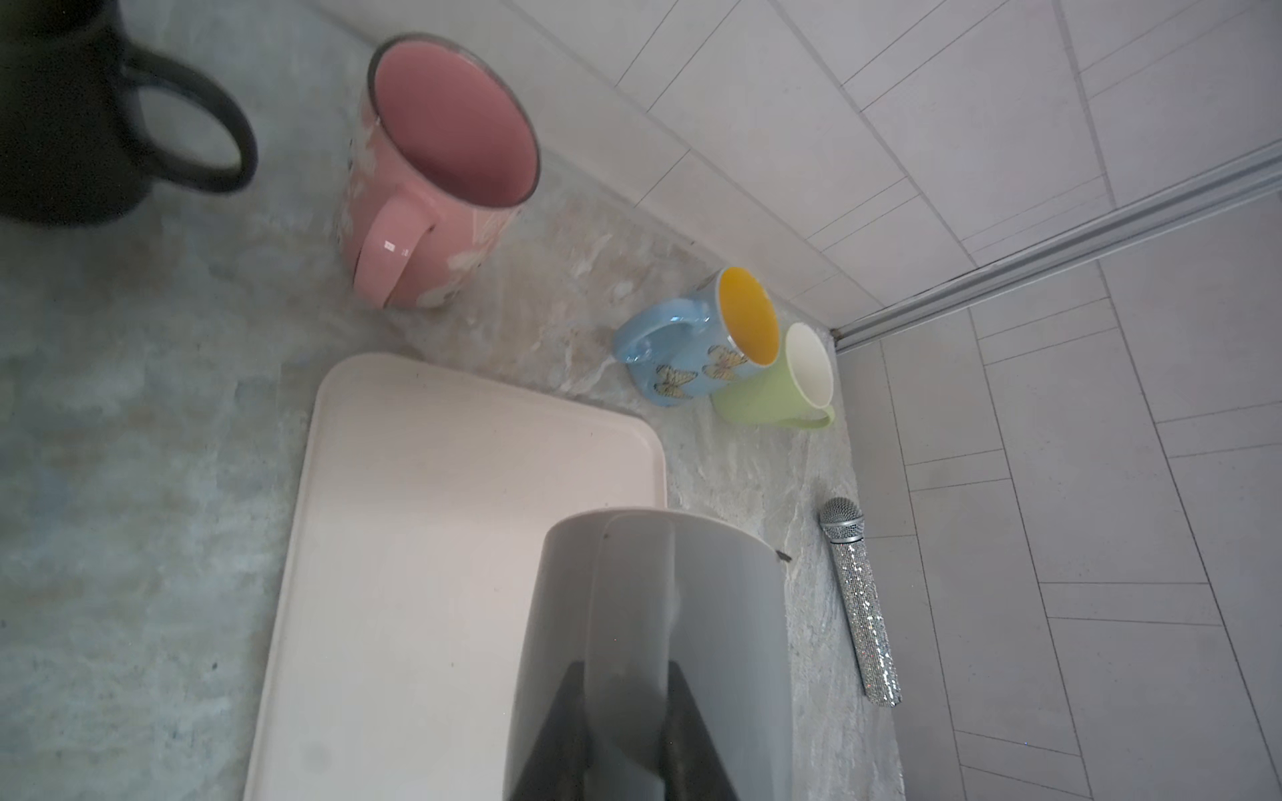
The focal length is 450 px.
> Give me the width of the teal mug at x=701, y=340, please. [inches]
approx. 3.2 in
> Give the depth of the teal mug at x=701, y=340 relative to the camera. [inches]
approx. 13.7 in
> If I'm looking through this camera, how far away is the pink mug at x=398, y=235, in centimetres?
approx. 20.3 cm
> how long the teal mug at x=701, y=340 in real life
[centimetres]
approx. 13.5 cm
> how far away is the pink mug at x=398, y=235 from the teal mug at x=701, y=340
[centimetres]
approx. 21.8 cm
